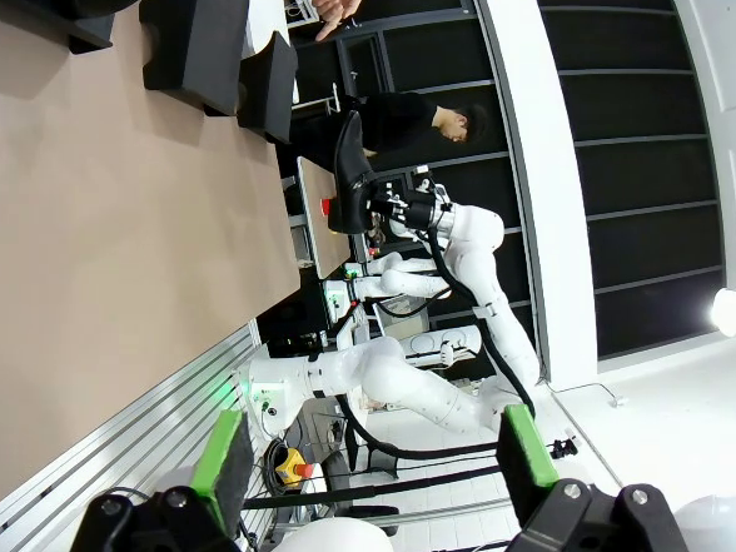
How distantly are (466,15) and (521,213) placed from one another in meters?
2.21

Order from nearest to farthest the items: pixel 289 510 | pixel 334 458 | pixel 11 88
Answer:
pixel 11 88
pixel 289 510
pixel 334 458

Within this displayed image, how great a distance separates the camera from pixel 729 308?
9.311 ft

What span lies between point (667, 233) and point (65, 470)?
5047mm

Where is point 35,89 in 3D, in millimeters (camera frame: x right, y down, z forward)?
(-325, -185, 332)

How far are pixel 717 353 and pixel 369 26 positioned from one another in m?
5.01

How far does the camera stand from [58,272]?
35.8 cm

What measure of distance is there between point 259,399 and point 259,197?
1.599 ft

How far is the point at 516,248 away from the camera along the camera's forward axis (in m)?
4.50

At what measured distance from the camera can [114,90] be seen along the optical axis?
0.48 meters

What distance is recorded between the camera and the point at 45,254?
0.34 meters

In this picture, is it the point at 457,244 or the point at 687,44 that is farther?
the point at 687,44

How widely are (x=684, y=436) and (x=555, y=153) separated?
110.88 inches

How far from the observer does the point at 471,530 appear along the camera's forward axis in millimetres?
2527

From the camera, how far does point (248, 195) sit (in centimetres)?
95.8

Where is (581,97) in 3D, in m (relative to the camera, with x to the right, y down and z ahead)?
(2.124, -1.813, 3.967)

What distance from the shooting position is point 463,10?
4.20 meters

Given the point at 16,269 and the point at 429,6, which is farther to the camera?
the point at 429,6

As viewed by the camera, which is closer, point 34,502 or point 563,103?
point 34,502

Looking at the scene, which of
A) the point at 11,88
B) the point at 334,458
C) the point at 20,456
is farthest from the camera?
the point at 334,458

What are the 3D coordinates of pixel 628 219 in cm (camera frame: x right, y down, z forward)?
(264.2, -59.1, 406.5)

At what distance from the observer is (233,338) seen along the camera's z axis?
1065mm

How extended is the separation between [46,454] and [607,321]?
4807 millimetres
